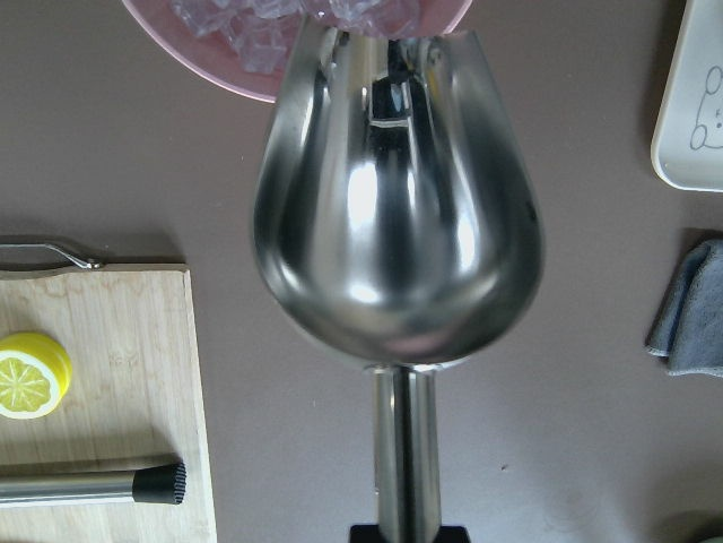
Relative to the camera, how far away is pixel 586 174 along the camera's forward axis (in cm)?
39.8

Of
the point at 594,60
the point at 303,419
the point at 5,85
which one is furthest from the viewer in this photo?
the point at 303,419

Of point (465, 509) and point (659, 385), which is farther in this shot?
point (465, 509)

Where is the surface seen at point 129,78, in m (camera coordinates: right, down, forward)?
(-0.155, -0.127, 0.346)

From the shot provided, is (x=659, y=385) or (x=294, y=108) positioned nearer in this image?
(x=294, y=108)

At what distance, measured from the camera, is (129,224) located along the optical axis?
0.380 m

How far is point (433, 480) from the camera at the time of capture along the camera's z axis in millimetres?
114

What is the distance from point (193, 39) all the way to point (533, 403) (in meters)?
0.393

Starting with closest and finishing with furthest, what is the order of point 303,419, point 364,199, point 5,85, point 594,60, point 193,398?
1. point 364,199
2. point 5,85
3. point 594,60
4. point 193,398
5. point 303,419

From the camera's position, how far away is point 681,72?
374mm

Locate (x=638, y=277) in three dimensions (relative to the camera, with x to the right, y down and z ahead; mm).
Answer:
(229, 7, 434)

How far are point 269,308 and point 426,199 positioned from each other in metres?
0.313

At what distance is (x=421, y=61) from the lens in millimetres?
114

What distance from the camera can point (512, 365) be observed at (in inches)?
17.82

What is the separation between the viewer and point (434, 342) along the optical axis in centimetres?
12.4

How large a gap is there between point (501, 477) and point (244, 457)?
0.788 ft

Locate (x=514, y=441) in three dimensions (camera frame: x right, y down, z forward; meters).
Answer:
(0.140, 0.158, 0.482)

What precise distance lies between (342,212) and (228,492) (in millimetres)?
429

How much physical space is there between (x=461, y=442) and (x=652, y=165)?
0.281m

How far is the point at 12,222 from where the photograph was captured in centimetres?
37.1

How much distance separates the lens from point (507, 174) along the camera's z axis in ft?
0.418

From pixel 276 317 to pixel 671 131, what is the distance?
332 mm
